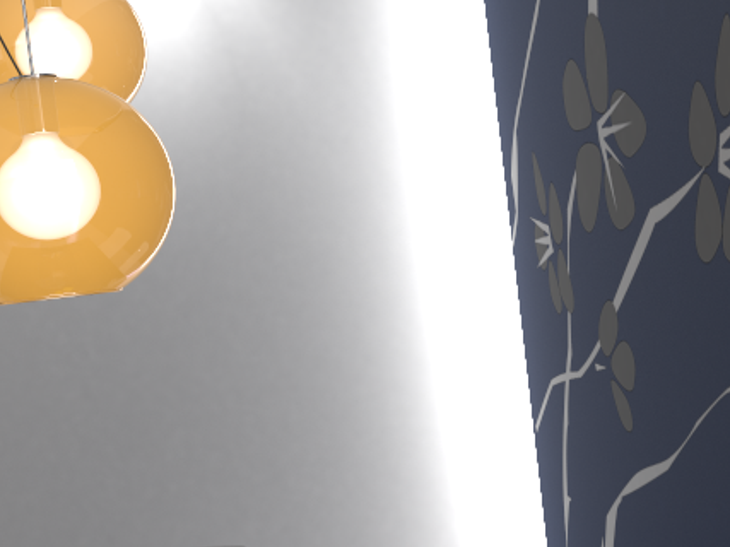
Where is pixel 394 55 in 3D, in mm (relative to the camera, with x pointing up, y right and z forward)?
(874, 116, 6132)

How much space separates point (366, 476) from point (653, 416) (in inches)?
75.8

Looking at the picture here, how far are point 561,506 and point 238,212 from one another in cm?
171

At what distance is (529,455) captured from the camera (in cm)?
619

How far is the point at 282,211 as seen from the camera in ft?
19.9

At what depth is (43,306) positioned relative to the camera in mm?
5926

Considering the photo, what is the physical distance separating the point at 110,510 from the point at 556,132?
233 centimetres

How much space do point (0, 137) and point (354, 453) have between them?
4228 mm

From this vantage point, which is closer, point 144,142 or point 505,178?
point 144,142

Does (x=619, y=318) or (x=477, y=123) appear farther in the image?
(x=477, y=123)

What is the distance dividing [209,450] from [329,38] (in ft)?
5.61

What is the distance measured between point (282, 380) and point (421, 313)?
62 cm

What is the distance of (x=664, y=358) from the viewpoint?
14.0 feet

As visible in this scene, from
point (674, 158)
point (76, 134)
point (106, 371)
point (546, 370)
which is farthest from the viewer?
point (106, 371)

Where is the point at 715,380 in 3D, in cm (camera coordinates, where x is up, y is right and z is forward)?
(-27, 90, 388)

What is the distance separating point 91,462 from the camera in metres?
5.94

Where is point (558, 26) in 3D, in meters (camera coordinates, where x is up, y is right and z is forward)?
(0.79, 0.62, 4.92)

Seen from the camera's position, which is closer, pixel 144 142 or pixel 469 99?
pixel 144 142

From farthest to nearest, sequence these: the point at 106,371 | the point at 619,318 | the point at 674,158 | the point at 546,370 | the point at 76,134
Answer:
the point at 106,371 > the point at 546,370 > the point at 619,318 > the point at 674,158 > the point at 76,134

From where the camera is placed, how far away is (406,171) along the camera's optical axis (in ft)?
20.1

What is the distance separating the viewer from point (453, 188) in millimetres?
6156

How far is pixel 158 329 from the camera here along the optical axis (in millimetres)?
5983

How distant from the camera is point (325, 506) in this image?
607 centimetres
